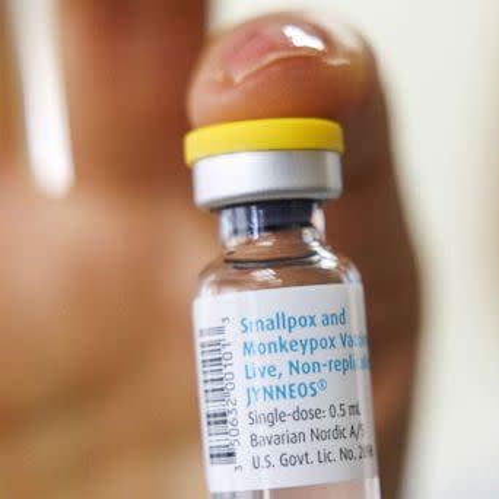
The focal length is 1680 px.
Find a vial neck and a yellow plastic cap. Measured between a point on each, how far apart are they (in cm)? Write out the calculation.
Vial neck: pixel (272, 229), depth ≈ 15.2 cm
Yellow plastic cap: pixel (263, 137), depth ≈ 14.8 cm
Difference across the image ≈ 0.8 cm
Depth difference = 15.2 - 14.8 = 0.4 cm
Straight-line distance = √(difference across the image² + depth difference²) = √(0.8² + 0.4²) = 0.9 cm
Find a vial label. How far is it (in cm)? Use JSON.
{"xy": [285, 387], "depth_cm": 14.7}
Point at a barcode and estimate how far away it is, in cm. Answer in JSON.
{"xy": [215, 396], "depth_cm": 14.9}
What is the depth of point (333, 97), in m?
0.155
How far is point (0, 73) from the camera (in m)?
0.156
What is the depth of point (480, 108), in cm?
15.7
